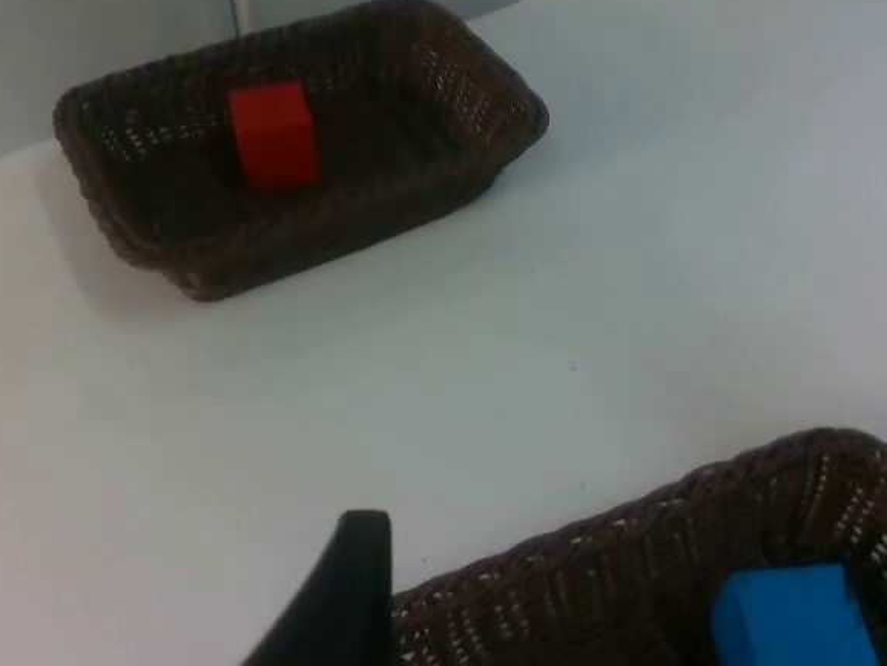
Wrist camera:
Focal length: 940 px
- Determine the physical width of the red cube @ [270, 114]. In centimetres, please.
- 4.8 centimetres
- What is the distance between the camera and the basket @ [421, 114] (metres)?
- 0.707 metres
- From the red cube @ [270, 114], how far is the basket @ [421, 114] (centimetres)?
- 13.8 centimetres
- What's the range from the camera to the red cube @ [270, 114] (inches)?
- 24.2 inches
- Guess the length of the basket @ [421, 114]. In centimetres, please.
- 29.5 centimetres
